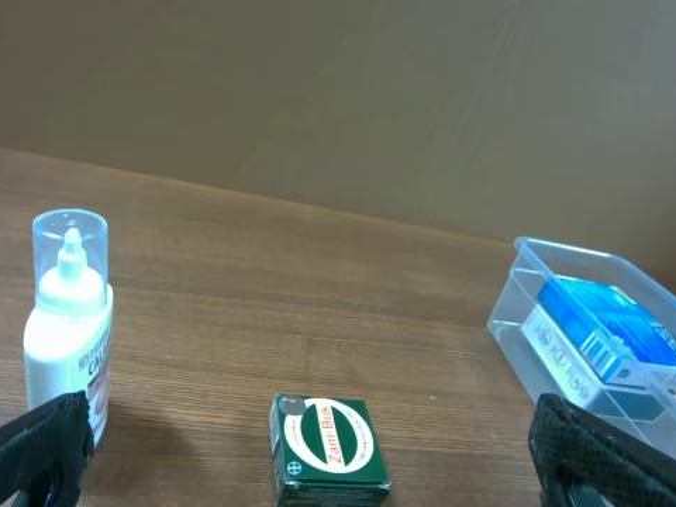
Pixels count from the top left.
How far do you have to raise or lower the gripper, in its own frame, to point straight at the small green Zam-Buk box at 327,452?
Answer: 143 millimetres down.
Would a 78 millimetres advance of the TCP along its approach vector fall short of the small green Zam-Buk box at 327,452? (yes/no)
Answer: Yes.
